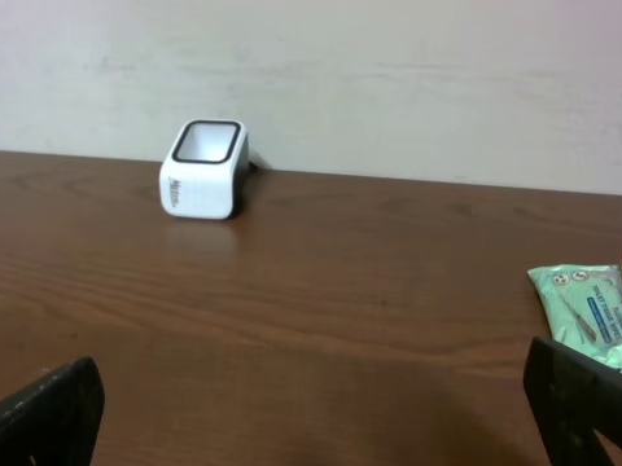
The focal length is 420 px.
Please say distance from gripper finger tip until the green packet. Tell me briefly. Close to 12.4 inches.
